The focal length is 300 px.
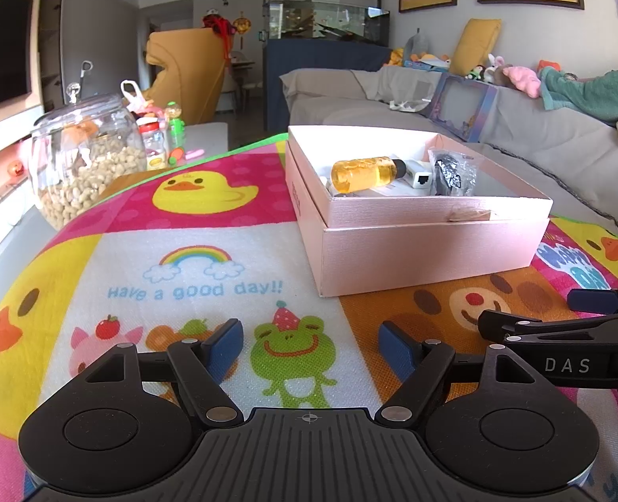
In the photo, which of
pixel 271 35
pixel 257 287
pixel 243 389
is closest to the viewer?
pixel 243 389

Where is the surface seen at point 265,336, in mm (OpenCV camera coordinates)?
(-25, 49, 163)

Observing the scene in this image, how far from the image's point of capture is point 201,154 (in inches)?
33.14

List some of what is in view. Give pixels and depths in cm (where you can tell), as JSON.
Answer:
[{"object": "pink open box", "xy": [426, 249], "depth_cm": 18.1}, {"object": "black cap", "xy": [400, 168], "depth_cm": 27.7}, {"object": "window box", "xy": [464, 105]}, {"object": "grey sofa", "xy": [525, 129], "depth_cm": 81.5}, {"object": "small white adapter", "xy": [420, 178], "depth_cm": 27.8}]

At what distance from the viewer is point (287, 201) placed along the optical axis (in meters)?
0.30

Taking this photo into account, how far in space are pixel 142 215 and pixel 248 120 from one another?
3156 millimetres

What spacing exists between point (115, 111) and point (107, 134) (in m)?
0.05

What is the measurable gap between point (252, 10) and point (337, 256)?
5596mm

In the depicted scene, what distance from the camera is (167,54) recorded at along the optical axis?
1365 mm

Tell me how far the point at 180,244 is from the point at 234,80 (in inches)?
157.97

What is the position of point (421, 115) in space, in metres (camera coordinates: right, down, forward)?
(0.571, -0.688, 1.320)

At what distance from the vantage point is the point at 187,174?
0.36m

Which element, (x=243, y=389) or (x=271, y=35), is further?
(x=271, y=35)

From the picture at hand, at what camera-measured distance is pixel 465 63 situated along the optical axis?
3.630ft

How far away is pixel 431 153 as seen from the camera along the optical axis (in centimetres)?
27.5

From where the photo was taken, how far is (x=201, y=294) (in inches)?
7.36

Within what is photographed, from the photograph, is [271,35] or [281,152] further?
[271,35]

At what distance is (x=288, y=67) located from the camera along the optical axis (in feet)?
6.12
